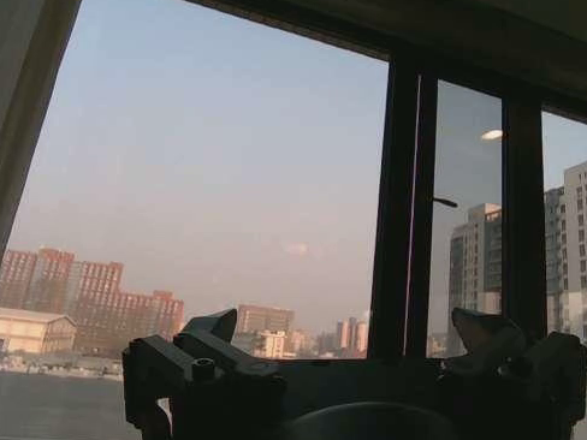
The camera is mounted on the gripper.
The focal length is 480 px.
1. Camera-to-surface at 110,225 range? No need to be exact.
100 cm or so.
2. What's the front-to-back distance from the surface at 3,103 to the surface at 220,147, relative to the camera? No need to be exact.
Around 45 cm deeper.
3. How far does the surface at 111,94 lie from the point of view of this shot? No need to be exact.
Somewhere near 105 cm.
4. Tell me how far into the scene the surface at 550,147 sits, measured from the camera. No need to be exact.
134 cm or so.
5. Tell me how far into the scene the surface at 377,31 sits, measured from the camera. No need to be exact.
Roughly 125 cm from the viewpoint.
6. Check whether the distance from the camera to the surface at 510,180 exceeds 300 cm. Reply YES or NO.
NO
